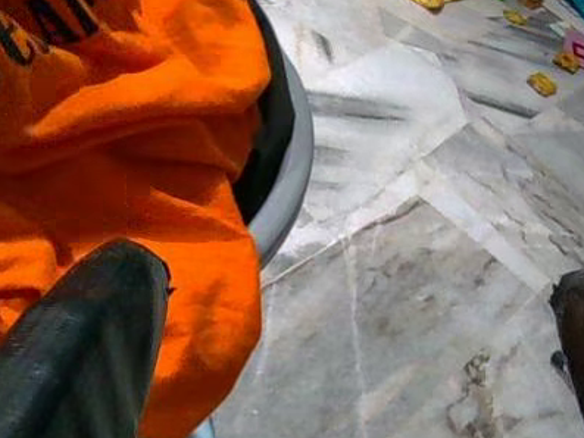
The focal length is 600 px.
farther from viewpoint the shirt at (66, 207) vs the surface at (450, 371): the surface at (450, 371)
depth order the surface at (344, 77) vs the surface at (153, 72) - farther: the surface at (344, 77)
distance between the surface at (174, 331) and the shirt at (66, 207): 2.2in
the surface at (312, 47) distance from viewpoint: 55.5in
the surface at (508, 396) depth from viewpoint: 36.5in
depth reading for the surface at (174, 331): 7.2in
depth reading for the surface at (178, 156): 8.8in
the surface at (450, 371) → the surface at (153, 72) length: 32.6in
